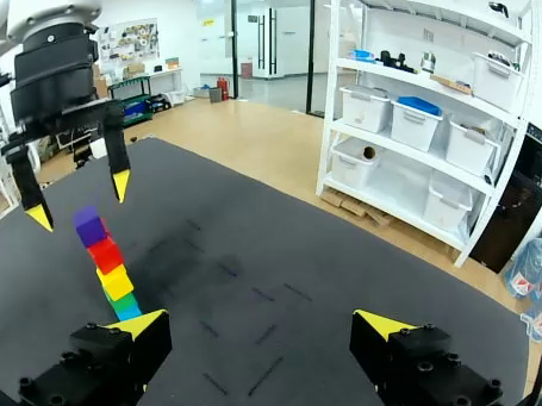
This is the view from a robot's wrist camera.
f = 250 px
<question>Quick one: depth of point column 74, row 142, in feet? Roughly is fine.</question>
<answer>8</answer>
<question>Please determine how far apart point column 365, row 185 and point column 271, row 79 are. I need it in feet. Roughly is fine.</question>
<answer>9</answer>
<question>Point column 218, row 149 or point column 365, row 185, farther from camera?</question>
<answer>point column 218, row 149</answer>
<question>Which object has the greater depth, point column 266, row 67 or point column 324, row 273?</question>
<answer>point column 266, row 67</answer>
<question>How much distance separates the camera from point column 271, row 79, in feet? Roughly is fine.</question>
<answer>12</answer>
